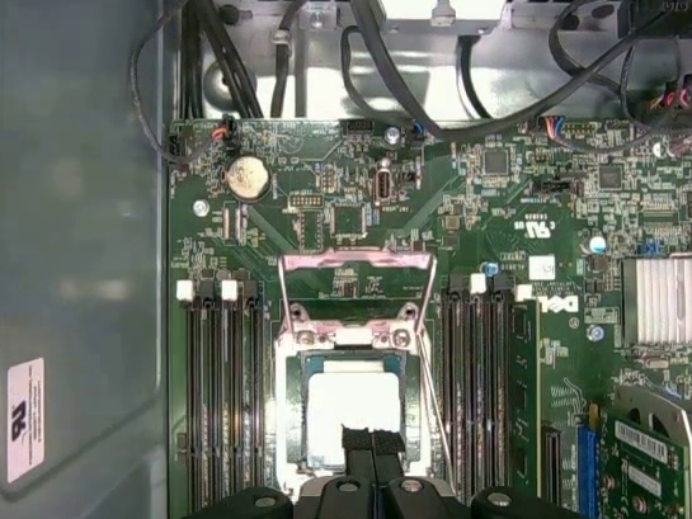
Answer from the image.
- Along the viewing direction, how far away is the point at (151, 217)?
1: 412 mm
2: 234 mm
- 2
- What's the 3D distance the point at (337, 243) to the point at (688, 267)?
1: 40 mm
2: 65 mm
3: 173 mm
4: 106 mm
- 3
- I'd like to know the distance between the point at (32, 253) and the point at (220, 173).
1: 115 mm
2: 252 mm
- 1
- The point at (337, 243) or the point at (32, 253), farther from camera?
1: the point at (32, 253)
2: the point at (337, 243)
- 2
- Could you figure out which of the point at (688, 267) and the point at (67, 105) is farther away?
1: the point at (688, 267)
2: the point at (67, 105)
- 1
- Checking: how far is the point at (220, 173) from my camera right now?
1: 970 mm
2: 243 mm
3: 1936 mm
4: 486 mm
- 2
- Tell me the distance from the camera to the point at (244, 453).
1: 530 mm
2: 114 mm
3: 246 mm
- 3
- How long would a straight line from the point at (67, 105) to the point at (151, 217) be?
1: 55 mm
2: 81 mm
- 2
